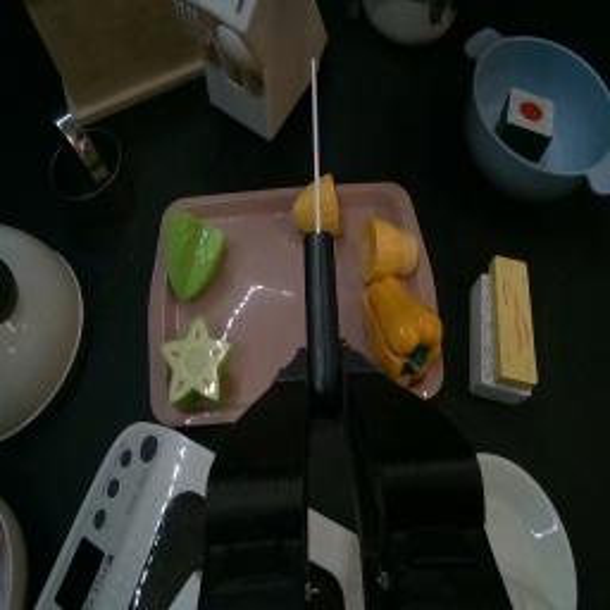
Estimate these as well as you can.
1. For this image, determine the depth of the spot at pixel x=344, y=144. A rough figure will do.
34 cm
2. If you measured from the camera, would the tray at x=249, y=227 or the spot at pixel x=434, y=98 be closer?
the tray at x=249, y=227
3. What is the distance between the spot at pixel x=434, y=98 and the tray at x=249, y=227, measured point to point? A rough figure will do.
21 cm
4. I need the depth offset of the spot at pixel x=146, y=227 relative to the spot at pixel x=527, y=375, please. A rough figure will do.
6 cm
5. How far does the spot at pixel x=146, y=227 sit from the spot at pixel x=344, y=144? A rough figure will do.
18 cm
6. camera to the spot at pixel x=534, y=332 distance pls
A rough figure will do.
29 cm
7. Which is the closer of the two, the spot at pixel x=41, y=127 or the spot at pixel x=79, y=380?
the spot at pixel x=79, y=380
